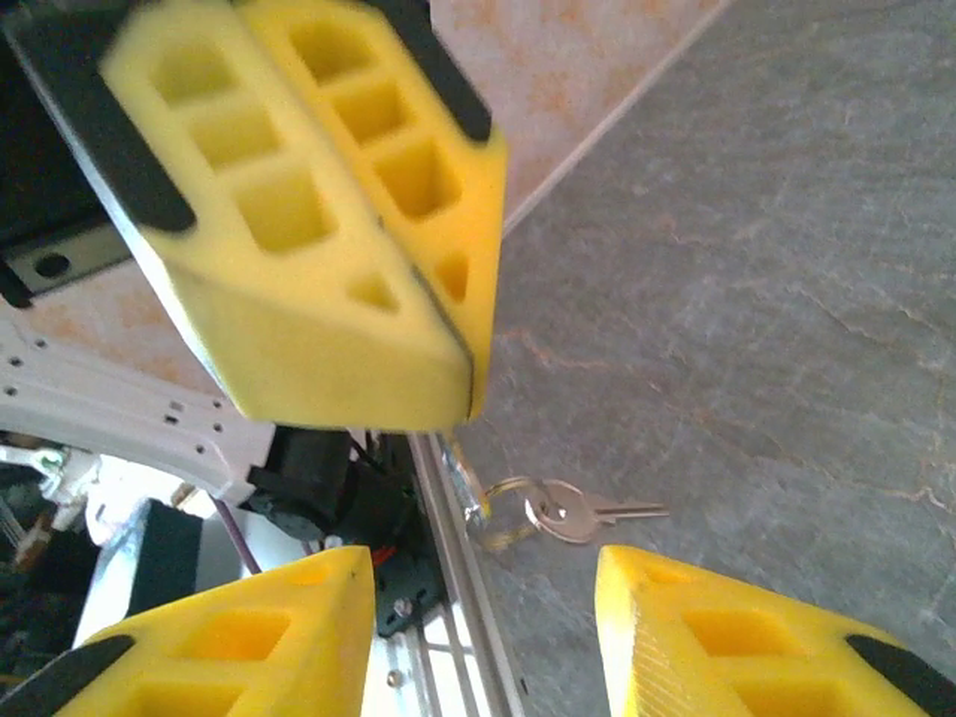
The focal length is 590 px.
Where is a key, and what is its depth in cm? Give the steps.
Pixel: (572, 514)
Edges: (587, 542), (598, 497)
Size in pixels = sqrt((598 - 587)**2 + (542 - 497)**2) = 46 px
Real size ~ 3.0 cm
Distance = focal length * real size / size in pixels = 590 * 3.0 / 46 = 38.5 cm
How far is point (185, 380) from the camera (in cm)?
71.3
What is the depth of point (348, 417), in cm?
8.0
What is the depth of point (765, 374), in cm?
35.0
